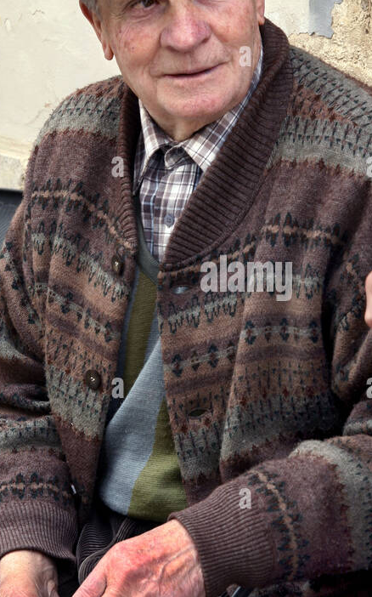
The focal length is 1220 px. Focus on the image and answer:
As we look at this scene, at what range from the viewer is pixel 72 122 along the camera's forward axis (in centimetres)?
206

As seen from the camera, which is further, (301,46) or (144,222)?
(301,46)

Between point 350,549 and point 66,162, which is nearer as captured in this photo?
point 350,549

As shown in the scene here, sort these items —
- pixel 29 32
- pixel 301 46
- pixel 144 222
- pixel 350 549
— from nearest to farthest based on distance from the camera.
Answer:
pixel 350 549 < pixel 144 222 < pixel 301 46 < pixel 29 32

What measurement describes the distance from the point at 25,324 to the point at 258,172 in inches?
20.7

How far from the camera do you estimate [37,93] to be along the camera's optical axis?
3364 millimetres

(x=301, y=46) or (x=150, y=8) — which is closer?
(x=150, y=8)

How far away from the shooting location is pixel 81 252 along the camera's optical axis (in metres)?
1.98

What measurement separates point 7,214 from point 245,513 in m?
1.46

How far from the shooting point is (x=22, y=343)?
6.92 feet

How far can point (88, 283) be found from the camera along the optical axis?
1.95 meters

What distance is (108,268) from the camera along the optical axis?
192 centimetres

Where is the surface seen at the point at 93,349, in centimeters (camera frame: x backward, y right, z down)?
(-191, -14, 8)

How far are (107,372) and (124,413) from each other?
74mm

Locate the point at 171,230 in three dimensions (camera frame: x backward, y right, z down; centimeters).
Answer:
(-184, -2, -10)

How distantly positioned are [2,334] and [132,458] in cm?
35

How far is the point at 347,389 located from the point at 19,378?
0.66m

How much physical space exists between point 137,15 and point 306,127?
12.0 inches

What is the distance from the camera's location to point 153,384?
1.87 meters

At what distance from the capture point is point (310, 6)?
8.77 ft

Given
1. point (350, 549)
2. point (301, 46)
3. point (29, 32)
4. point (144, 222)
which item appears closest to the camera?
point (350, 549)

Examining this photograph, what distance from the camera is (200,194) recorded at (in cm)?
179

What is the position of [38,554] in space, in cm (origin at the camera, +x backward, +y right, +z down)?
(-188, -23, 39)
